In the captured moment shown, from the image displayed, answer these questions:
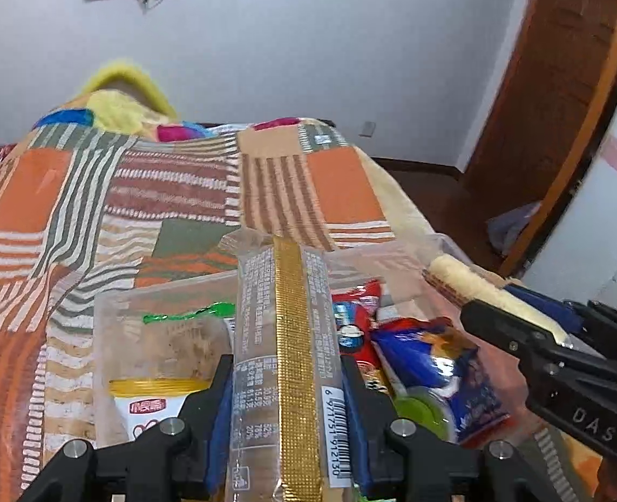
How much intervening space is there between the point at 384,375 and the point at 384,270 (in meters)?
0.080

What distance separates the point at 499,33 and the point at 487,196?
1.117m

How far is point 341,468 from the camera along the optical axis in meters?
0.077

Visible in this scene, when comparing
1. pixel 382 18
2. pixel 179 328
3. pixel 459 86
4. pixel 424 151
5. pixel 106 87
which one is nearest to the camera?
pixel 179 328

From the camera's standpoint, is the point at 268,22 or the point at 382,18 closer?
the point at 268,22

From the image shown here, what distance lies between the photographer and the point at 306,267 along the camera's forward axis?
0.429 feet

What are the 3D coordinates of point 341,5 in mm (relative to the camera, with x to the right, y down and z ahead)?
(168, -1127, 1210)

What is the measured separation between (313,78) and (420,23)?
674mm

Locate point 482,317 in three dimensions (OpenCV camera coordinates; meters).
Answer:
(0.086, 0.031, 0.146)

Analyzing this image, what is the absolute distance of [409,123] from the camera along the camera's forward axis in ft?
5.979

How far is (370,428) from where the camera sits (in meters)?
0.076

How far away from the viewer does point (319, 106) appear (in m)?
1.565

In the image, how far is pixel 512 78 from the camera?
1599 mm

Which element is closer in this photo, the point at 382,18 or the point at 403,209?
the point at 403,209

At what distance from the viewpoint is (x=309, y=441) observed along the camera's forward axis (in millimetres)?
80

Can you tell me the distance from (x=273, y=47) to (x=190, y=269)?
1321 mm

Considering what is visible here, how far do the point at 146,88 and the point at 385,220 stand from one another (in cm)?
119.6

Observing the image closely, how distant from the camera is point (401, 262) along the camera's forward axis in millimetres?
246

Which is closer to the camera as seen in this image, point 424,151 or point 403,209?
point 403,209

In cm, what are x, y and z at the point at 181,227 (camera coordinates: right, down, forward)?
(-16.6, -3.3, 41.7)

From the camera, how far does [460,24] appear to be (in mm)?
1421

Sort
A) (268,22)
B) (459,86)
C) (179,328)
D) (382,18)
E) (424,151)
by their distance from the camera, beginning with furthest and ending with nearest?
(424,151) > (459,86) > (382,18) > (268,22) > (179,328)

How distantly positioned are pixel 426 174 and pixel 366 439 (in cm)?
222.5
